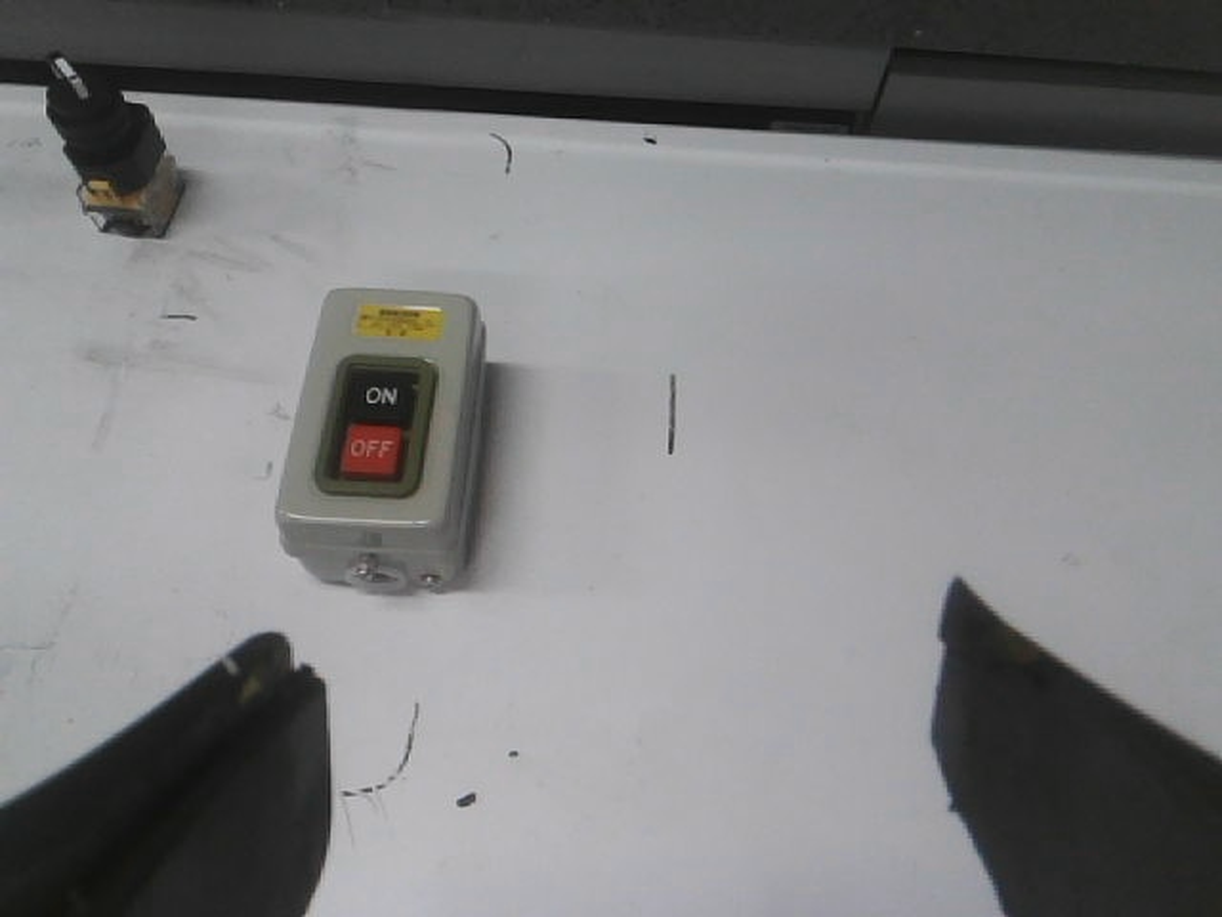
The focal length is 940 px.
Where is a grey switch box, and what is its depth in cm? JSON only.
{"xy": [375, 497], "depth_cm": 29.9}
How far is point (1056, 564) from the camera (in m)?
0.353
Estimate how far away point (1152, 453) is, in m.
0.379
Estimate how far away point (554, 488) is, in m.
0.361
